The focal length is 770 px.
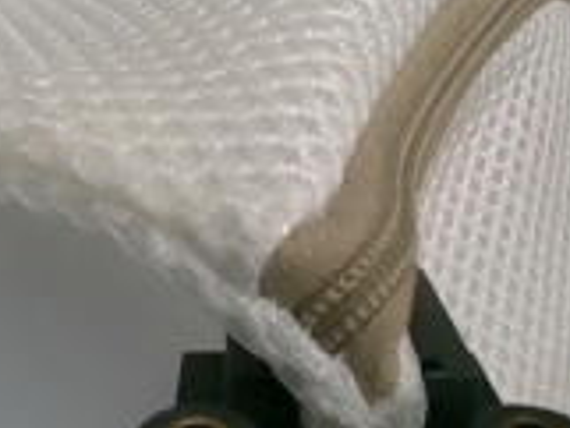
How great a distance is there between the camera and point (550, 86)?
148 mm

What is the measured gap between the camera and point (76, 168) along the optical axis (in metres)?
0.076

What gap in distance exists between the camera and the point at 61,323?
0.133 m

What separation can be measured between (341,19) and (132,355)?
6.7cm

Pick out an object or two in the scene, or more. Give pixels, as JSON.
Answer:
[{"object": "laundry bag", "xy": [76, 58]}]

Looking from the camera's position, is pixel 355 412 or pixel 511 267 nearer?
pixel 355 412

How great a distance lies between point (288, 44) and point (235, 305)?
0.034m

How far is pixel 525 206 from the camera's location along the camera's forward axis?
137 mm

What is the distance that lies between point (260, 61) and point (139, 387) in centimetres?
6.8

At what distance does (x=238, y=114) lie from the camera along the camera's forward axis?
0.264ft

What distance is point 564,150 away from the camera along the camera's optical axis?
15.1cm

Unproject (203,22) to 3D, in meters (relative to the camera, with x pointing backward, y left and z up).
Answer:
(-0.097, 0.010, 0.024)

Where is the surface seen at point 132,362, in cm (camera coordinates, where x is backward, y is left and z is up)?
(-13.0, 2.6, -2.6)

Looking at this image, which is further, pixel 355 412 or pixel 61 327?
pixel 61 327

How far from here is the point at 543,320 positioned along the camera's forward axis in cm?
13.6

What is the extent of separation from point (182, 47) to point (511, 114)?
6.6cm

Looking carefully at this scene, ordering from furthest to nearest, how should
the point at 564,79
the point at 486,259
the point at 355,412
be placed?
1. the point at 564,79
2. the point at 486,259
3. the point at 355,412

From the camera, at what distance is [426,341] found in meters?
0.081
